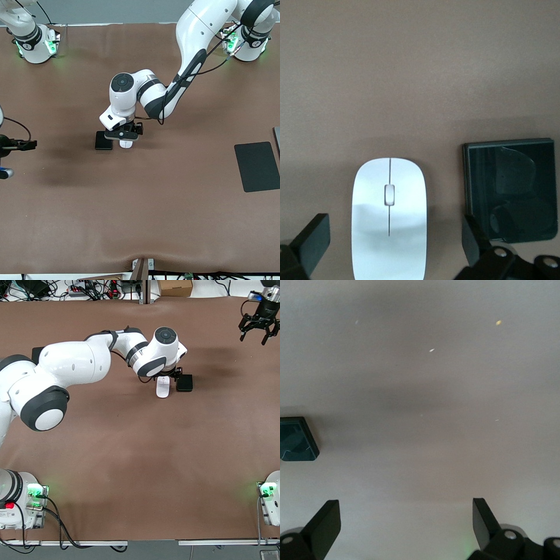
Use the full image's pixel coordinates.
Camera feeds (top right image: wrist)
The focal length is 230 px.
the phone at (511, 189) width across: 7.3 cm
